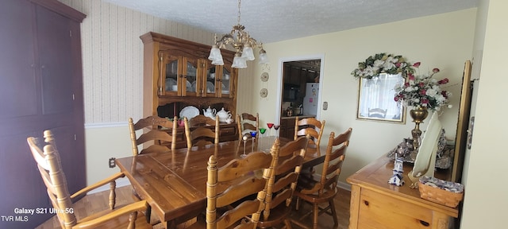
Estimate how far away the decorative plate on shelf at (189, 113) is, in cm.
320.5
